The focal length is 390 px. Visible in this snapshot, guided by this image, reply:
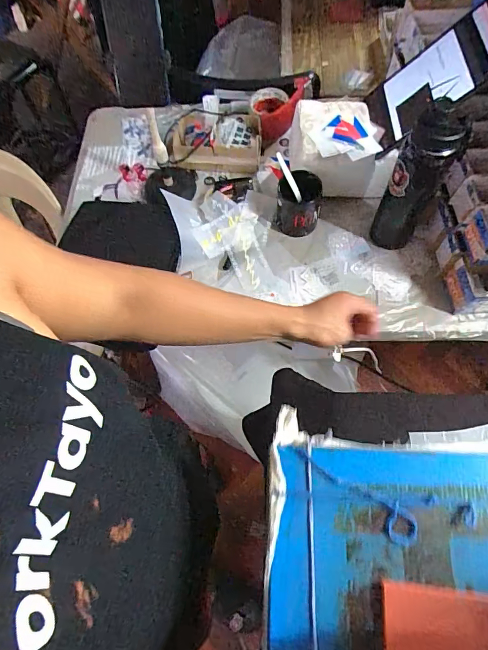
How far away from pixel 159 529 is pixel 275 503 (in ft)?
1.53

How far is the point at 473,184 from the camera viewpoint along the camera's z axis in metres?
0.64

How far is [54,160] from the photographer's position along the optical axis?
1.99m

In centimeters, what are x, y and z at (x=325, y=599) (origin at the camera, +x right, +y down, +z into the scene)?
(6.7, 22.5, 32.2)

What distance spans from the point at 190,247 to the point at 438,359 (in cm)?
71.4

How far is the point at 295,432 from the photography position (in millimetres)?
381

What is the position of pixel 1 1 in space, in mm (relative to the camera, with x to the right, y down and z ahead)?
(-1264, -1685, 2053)

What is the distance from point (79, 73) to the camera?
2228mm

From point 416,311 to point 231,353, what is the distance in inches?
17.11

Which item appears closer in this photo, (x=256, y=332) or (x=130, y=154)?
(x=256, y=332)

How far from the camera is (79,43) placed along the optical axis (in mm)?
2139

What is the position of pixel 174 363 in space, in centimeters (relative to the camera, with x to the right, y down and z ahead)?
(-16.6, 9.1, 93.7)

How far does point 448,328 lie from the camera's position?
0.70 m

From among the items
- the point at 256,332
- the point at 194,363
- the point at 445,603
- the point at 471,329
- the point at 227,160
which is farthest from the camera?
the point at 194,363

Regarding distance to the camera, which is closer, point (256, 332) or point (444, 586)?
point (444, 586)

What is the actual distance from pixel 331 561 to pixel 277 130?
2.848ft

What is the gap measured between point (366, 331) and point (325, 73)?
34.21 inches

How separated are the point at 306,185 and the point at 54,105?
1.61m

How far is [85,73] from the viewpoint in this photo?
2.17m

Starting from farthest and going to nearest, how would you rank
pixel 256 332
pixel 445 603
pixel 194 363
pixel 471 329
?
pixel 194 363
pixel 471 329
pixel 256 332
pixel 445 603

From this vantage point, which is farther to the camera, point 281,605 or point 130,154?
point 130,154

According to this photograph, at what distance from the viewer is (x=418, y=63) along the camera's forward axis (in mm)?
689

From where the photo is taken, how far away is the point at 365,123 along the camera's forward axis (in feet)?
2.45
